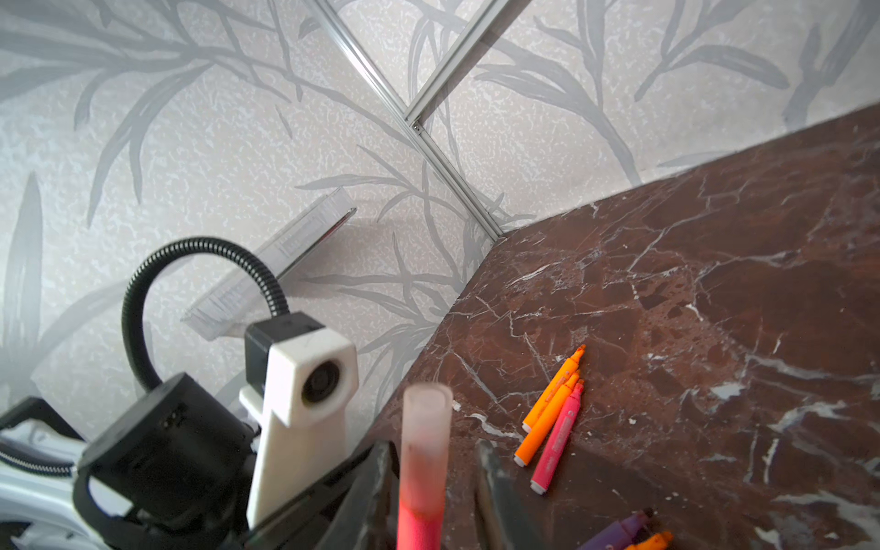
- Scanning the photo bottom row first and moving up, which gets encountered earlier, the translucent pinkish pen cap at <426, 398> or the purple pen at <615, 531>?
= the purple pen
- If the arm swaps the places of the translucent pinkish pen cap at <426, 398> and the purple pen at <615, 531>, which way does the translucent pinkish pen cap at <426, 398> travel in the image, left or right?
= right
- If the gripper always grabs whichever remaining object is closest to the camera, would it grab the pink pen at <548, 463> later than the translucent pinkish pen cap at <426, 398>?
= yes
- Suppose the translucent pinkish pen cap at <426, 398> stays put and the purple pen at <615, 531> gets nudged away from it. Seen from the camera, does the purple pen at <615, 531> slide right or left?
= right
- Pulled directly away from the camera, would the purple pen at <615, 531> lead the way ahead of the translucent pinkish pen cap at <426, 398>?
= yes
